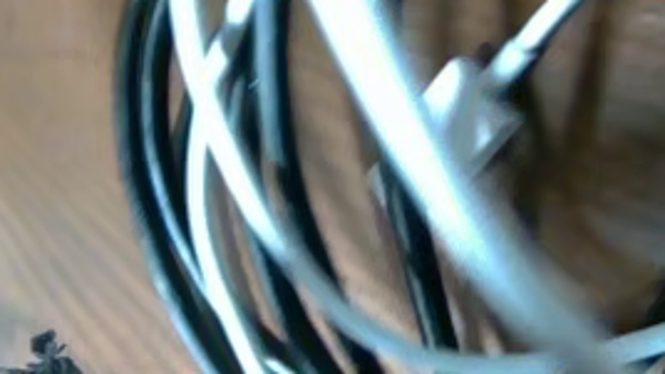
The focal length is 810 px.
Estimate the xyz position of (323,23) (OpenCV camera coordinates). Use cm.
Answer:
(-0.1, -3.0, 14.5)

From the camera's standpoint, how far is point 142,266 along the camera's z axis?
0.202m

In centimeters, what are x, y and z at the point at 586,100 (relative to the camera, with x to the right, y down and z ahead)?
(3.4, -1.2, 10.5)

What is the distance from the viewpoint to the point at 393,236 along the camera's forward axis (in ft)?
0.444

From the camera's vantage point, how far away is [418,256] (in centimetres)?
12.2

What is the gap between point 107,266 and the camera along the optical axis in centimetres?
21.7

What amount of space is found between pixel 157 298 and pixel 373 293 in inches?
2.98

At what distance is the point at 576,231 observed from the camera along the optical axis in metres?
0.108

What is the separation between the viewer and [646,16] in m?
0.098

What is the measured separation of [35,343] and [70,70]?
0.295ft

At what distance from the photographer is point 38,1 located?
238 mm

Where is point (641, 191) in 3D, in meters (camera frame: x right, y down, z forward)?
(0.039, 0.001, 0.101)

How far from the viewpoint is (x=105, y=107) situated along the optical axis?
211mm

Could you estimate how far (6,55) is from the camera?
262 mm

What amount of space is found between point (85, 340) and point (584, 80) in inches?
6.77
